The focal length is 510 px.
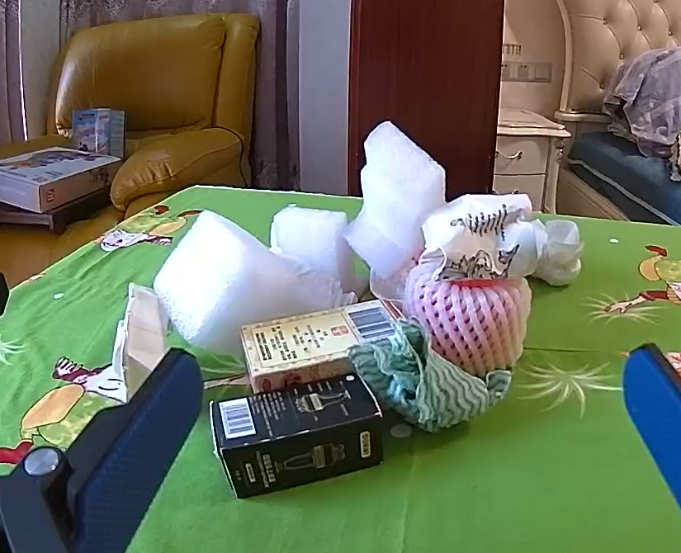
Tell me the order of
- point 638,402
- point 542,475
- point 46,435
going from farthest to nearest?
1. point 46,435
2. point 542,475
3. point 638,402

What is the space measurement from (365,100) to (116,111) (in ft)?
3.349

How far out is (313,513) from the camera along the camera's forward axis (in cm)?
24.2

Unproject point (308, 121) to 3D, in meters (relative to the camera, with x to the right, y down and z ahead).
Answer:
(-0.119, -0.533, 1.719)

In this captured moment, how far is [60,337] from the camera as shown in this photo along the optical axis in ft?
1.275

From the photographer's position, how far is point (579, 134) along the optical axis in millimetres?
1849

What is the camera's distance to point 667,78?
1393mm

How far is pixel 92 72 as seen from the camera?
1.624 metres

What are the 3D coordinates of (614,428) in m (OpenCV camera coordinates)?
(0.164, 0.099, 0.273)

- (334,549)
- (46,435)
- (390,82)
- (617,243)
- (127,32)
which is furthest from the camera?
(127,32)

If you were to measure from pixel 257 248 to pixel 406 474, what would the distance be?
0.515 ft

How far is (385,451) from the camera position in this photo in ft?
0.920

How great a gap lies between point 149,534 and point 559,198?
2068 millimetres

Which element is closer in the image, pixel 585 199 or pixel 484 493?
pixel 484 493

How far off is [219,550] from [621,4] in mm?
2225

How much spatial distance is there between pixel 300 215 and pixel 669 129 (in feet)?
5.165

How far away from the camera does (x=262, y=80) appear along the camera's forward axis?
184.3 cm

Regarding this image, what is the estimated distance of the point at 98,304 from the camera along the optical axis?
438 mm

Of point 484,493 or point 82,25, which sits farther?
point 82,25

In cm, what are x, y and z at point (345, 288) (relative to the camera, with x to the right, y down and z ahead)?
(0.4, 0.9, 39.3)

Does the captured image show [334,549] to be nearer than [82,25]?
Yes

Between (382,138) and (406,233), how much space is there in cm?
6.9

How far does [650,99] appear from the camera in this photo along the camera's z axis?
4.751ft
